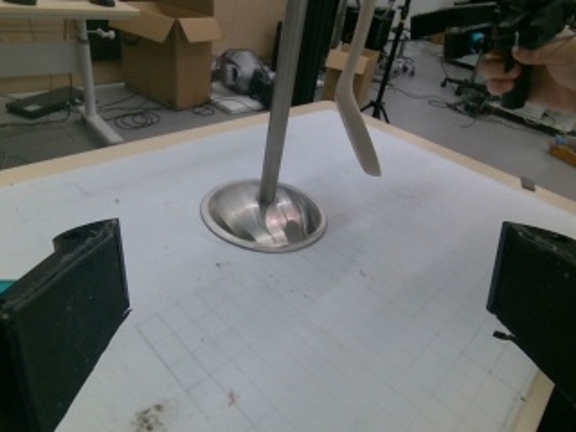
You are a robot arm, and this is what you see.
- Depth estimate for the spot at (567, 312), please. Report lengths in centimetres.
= 7.3
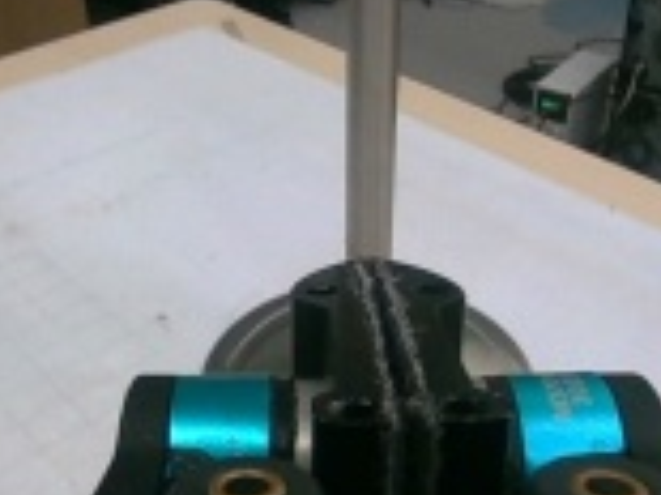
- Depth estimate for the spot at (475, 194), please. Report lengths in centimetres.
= 54.7
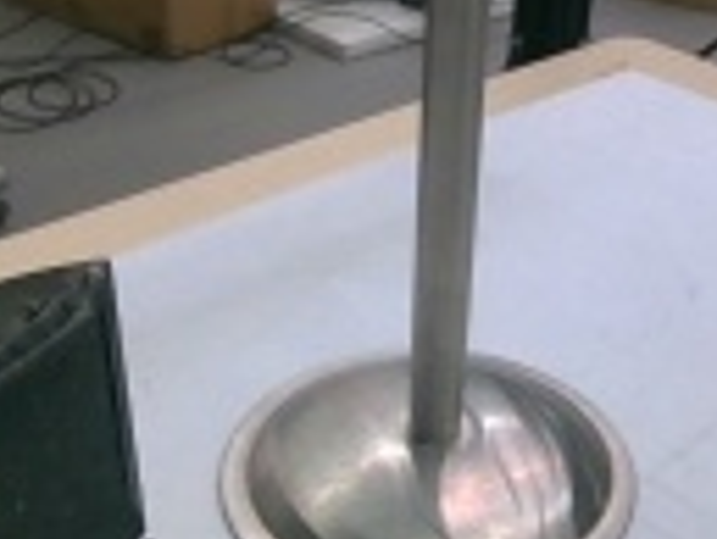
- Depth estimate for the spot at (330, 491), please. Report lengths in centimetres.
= 42.8
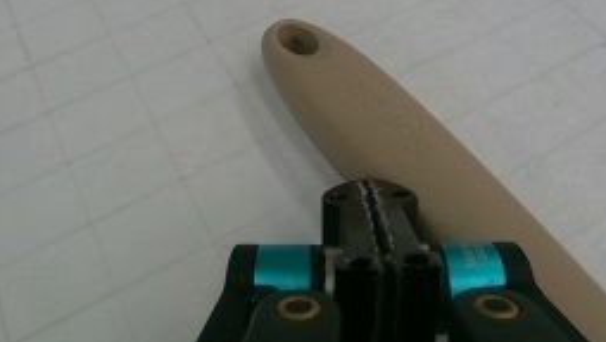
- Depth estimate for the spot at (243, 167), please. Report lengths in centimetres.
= 12.6
